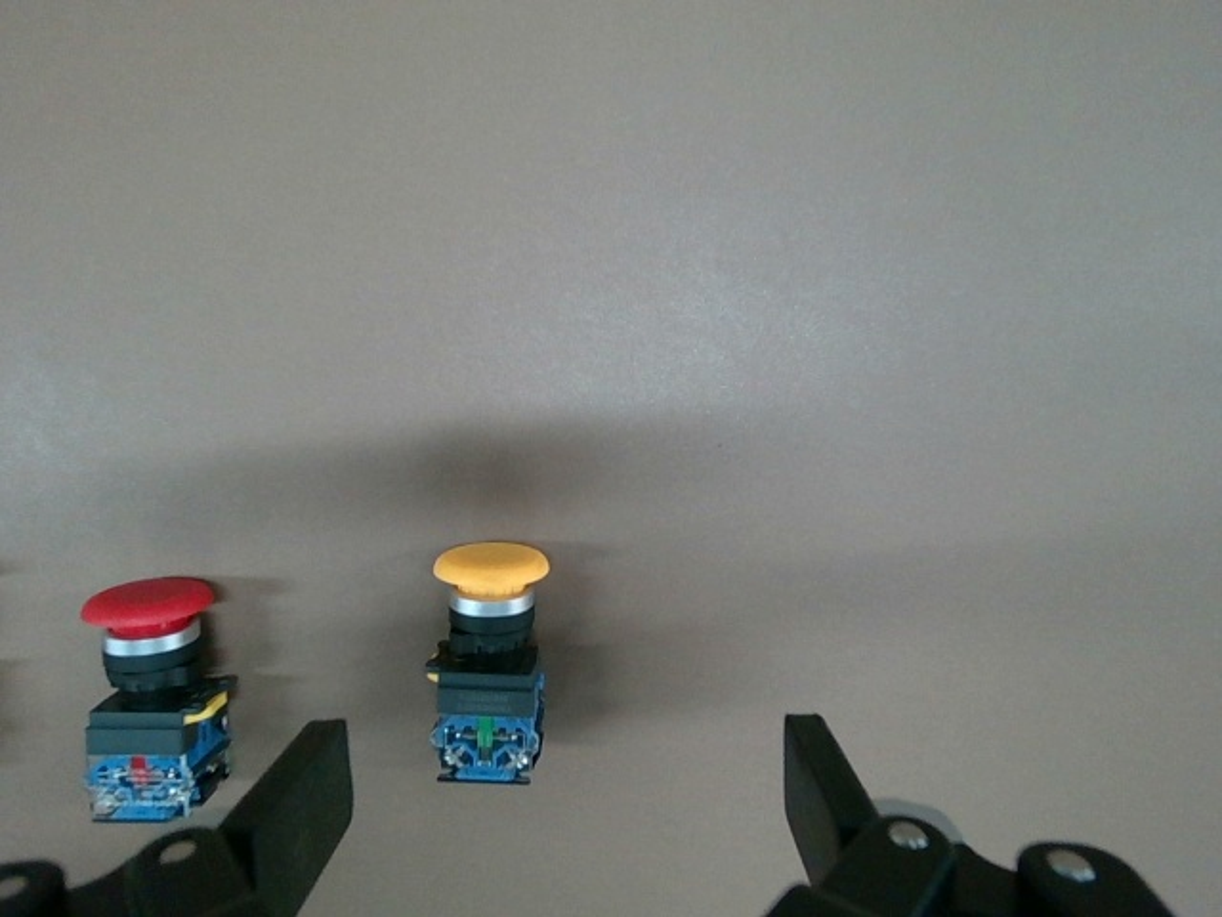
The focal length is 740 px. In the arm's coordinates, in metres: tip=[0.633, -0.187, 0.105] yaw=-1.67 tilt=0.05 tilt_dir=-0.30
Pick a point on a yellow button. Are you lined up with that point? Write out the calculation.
Yellow button: pixel (489, 572)
Where the gripper would land: (580, 602)
Gap right in the image ~ -0.029 m
Gap up in the image ~ 0.018 m
Image right, in the arm's axes = (cos(yaw), sin(yaw)) = (cos(-1.67), sin(-1.67)) = (-0.099, -0.995)
Image up, in the arm's axes = (-sin(yaw), cos(yaw)) = (0.995, -0.099)
Move = gap right * image right + gap up * image up = -0.029 * (-0.099, -0.995) + 0.018 * (0.995, -0.099) = (0.021, 0.027) m
Goal = tip + move = (0.633, -0.187) + (0.021, 0.027) = (0.654, -0.160) m
Distance to move = sqrt(0.021**2 + 0.027**2) = 0.034 m
Lined up (within 0.02 m)? 0.034 >= 0.02, so no
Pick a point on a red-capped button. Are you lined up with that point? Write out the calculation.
Red-capped button: pixel (138, 610)
Where the gripper would land: (580, 602)
Gap right in the image ~ -0.146 m
Gap up in the image ~ 0.008 m
Image right, in the arm's axes = (cos(yaw), sin(yaw)) = (cos(-1.67), sin(-1.67)) = (-0.099, -0.995)
Image up, in the arm's axes = (-sin(yaw), cos(yaw)) = (0.995, -0.099)
Move = gap right * image right + gap up * image up = -0.146 * (-0.099, -0.995) + 0.008 * (0.995, -0.099) = (0.022, 0.144) m
Goal = tip + move = (0.633, -0.187) + (0.022, 0.144) = (0.655, -0.043) m
Distance to move = sqrt(0.022**2 + 0.144**2) = 0.146 m
Lined up (within 0.02 m)? 0.146 >= 0.02, so no
